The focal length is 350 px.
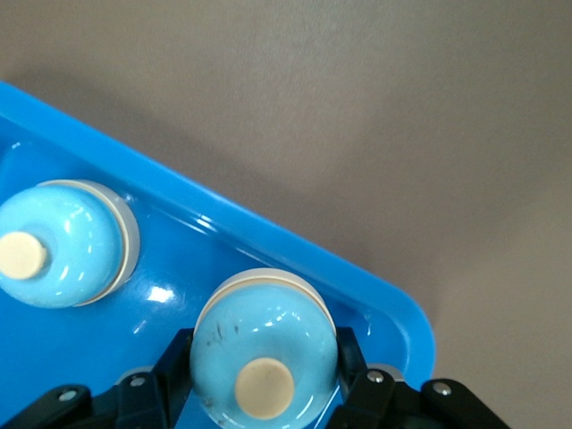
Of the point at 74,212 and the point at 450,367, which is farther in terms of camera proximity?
the point at 450,367

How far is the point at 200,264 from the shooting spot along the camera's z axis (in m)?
0.18

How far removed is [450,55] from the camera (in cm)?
17.7

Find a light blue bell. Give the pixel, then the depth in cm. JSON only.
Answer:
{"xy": [264, 344], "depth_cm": 11.8}

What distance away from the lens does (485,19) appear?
17.5 cm

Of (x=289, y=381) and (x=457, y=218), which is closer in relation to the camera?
(x=289, y=381)

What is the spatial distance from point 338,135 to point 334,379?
0.12m

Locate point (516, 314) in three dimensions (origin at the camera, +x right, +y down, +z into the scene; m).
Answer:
(0.128, 0.055, 0.192)

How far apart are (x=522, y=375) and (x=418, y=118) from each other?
158 mm

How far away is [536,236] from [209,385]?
183mm

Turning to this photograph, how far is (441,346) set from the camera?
19.4cm

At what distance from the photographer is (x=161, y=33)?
175 mm

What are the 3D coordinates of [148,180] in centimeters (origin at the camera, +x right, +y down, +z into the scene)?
(-6.1, -1.6, 15.1)

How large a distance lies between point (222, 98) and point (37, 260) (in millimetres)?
111

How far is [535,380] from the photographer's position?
0.20m

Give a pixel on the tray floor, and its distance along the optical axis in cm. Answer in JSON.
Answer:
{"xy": [183, 259], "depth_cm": 18.4}

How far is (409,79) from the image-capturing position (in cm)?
17.8

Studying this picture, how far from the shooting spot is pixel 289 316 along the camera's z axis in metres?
0.12

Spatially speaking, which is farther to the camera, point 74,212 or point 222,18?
point 222,18
